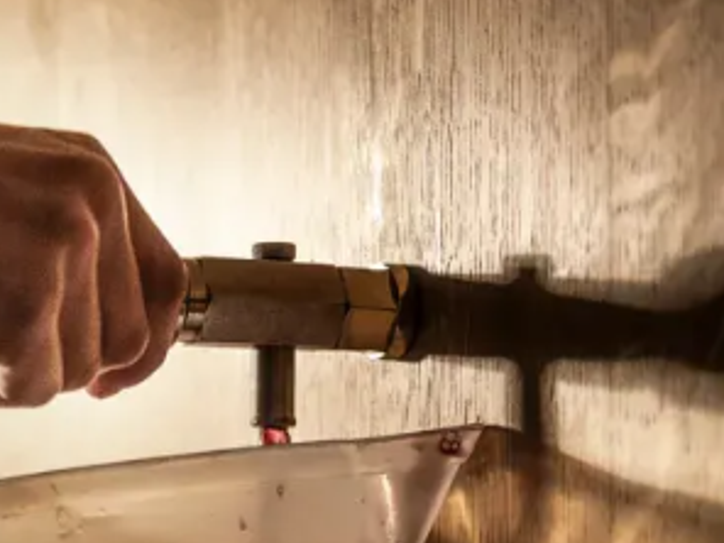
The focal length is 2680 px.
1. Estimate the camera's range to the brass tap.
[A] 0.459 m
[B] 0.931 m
B
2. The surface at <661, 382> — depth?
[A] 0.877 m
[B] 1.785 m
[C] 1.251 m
A
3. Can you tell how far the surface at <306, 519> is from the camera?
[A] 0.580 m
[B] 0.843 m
B
